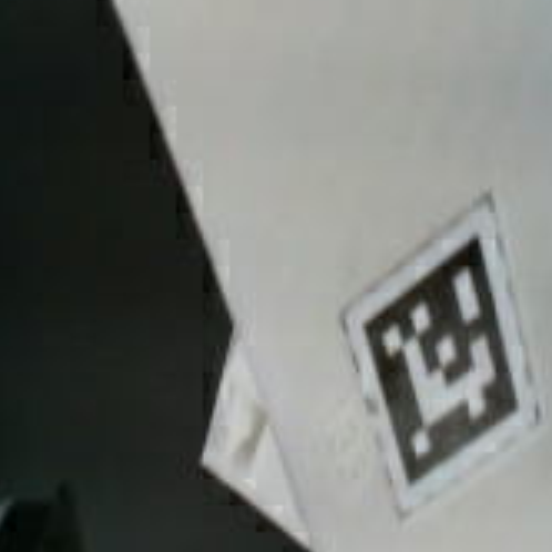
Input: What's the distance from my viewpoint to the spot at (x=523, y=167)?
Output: 3.0 in
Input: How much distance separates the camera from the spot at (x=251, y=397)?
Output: 5.4 in
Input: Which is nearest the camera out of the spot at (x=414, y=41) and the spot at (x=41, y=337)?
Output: the spot at (x=414, y=41)
